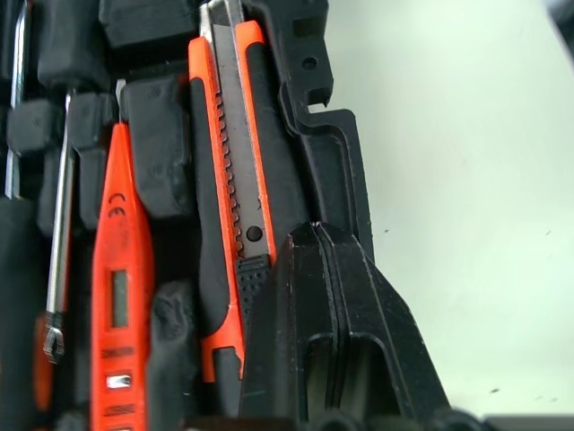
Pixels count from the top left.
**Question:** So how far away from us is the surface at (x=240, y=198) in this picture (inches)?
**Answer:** about 4.4 inches

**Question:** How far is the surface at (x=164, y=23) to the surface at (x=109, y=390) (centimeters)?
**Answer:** about 12.2 centimeters

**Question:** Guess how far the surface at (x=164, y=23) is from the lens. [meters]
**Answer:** about 0.129 meters

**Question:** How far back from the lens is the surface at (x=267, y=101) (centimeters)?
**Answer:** about 11.4 centimeters

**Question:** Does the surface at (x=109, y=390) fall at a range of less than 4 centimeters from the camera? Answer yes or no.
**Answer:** no

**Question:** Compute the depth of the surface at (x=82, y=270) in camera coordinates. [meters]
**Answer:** about 0.111 meters

